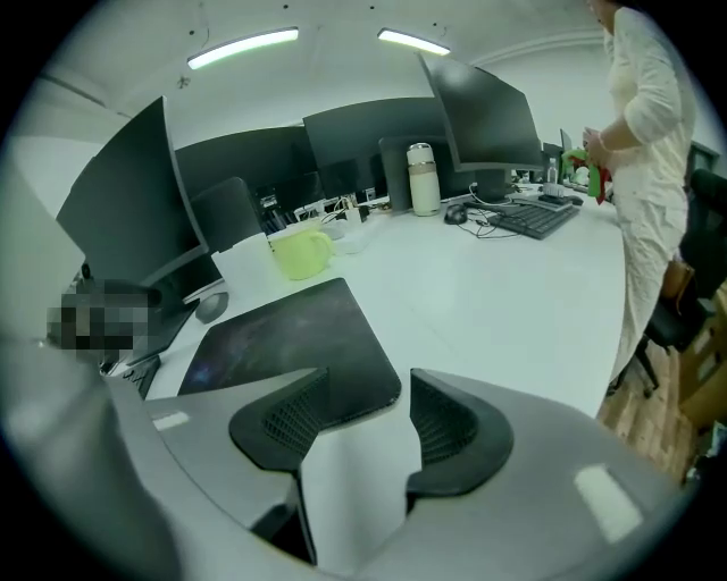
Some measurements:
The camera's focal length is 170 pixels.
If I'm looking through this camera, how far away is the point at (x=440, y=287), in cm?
19.7
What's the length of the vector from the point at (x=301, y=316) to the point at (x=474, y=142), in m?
0.504
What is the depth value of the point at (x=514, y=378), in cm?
9.2
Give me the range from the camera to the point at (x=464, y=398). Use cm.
6.4
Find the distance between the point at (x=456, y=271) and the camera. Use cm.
21.7
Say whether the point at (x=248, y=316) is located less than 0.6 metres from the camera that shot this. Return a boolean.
True
